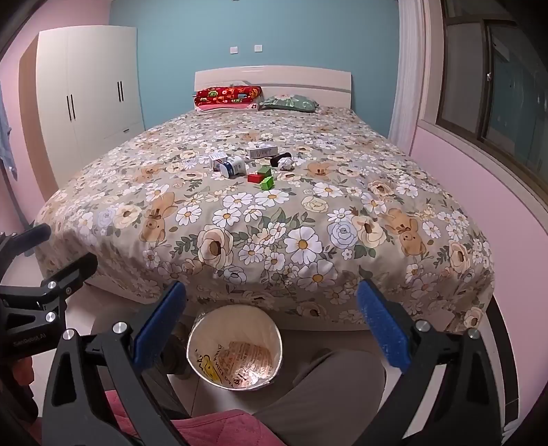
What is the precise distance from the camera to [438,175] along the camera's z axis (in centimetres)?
133.5

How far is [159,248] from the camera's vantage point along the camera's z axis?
423 mm

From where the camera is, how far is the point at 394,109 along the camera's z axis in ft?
5.982

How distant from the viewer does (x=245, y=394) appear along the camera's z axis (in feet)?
1.805

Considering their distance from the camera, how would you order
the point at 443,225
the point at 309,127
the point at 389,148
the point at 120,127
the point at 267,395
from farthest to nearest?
the point at 120,127 → the point at 309,127 → the point at 389,148 → the point at 267,395 → the point at 443,225

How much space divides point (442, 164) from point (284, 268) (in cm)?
167.6

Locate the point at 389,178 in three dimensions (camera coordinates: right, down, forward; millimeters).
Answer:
(400, -154, 650)

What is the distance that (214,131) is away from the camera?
114.9cm

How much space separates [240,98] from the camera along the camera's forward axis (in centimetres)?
169.6

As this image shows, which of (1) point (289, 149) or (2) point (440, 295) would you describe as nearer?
(2) point (440, 295)

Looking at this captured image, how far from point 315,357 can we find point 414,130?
2110 millimetres

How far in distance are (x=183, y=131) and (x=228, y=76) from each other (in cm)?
121.2

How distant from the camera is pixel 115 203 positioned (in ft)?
1.617

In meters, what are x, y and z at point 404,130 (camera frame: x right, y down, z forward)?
(1.319, -0.928, 1.697)

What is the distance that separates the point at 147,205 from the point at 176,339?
0.431 m

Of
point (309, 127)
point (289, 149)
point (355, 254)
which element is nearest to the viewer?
point (355, 254)

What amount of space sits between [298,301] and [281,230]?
0.177m

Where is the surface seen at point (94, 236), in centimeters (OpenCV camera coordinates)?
(-48.1, 3.5, 41.9)

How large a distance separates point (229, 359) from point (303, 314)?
365mm

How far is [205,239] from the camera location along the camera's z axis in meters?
0.426

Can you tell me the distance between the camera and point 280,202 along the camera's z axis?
0.481m

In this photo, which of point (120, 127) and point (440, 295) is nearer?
point (440, 295)

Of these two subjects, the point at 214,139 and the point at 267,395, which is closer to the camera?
the point at 267,395
